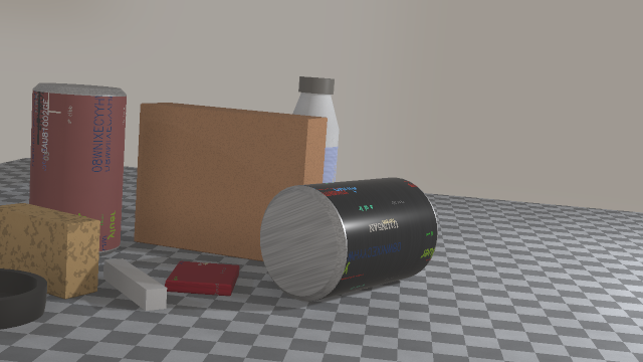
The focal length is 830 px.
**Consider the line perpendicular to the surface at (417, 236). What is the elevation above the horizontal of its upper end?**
roughly 5°

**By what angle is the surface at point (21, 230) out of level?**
roughly 90°

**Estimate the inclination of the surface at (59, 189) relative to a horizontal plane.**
roughly 90°

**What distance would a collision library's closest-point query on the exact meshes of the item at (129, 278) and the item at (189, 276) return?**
roughly 13 mm

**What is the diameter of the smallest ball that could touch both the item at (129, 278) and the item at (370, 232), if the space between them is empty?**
roughly 75 mm

